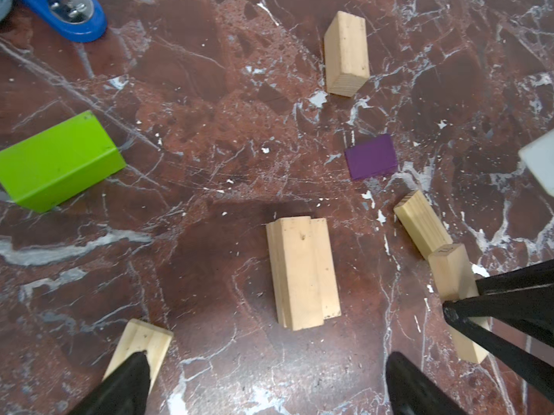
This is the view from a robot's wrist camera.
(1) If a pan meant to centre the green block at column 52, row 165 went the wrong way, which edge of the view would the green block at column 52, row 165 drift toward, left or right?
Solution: left
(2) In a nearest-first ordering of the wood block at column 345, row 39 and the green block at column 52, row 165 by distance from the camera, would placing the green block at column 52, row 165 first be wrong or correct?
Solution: correct
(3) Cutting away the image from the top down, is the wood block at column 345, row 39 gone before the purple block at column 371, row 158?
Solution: yes
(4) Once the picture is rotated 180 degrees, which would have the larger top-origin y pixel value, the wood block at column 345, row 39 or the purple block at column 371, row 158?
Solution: the wood block
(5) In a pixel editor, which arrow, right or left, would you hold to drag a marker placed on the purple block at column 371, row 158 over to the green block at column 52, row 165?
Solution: left
